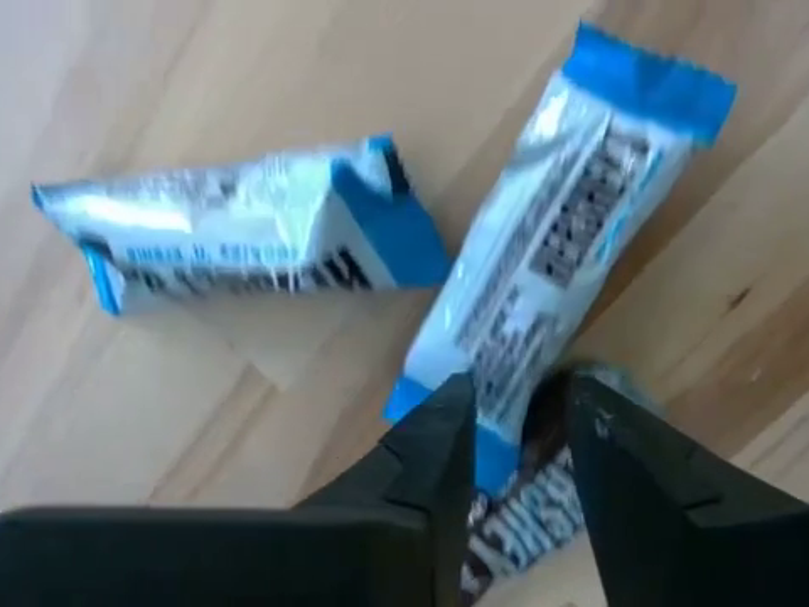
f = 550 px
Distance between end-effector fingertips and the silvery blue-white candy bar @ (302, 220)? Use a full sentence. The distance from the fingertips to the silvery blue-white candy bar @ (302, 220) is 5.8 cm.
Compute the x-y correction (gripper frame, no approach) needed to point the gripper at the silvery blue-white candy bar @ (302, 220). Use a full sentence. The sideways and vertical offset from the gripper's axis to the silvery blue-white candy bar @ (302, 220) is 4.5 cm left and 3.5 cm up.
